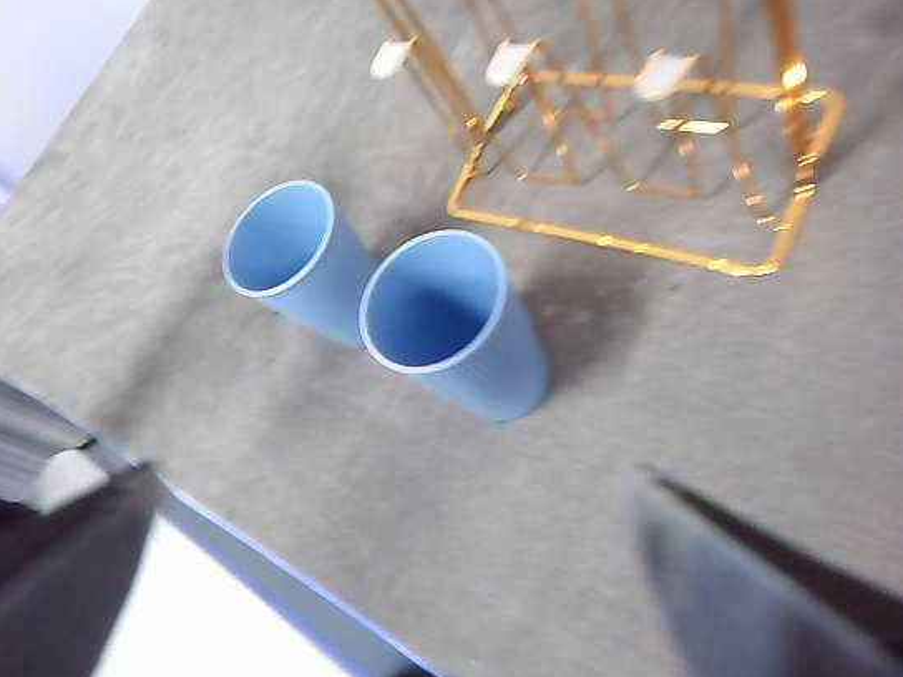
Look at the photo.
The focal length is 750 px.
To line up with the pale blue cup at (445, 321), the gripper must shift right.
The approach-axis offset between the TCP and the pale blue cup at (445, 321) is 31 cm.
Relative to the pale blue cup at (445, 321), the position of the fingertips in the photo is lower.
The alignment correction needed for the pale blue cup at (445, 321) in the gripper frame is 2 cm to the right and 8 cm down.
